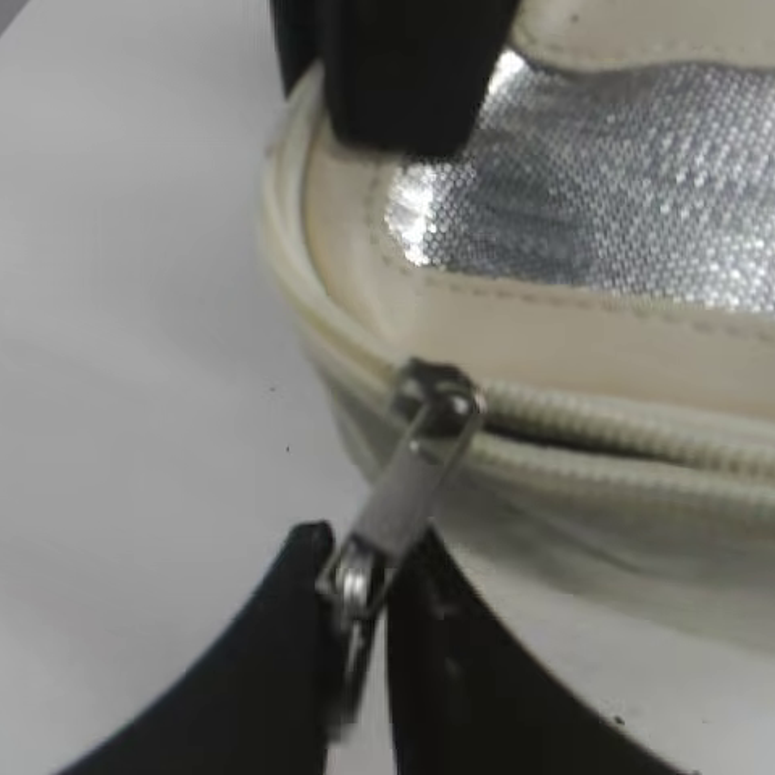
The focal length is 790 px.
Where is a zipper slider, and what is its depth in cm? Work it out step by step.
Position in the image: (439, 399)
Opposite edges: (338, 657), (453, 367)
Apparent size = √((453 - 338)² + (657 - 367)²) = 312 px
Physical size ≈ 3.7 cm
Depth = focal length · physical size / apparent size = 790 · 3.7 / 312 = 9.4 cm
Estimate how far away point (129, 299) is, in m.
0.295
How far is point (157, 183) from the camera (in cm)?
31.7
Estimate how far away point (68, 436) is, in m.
0.276
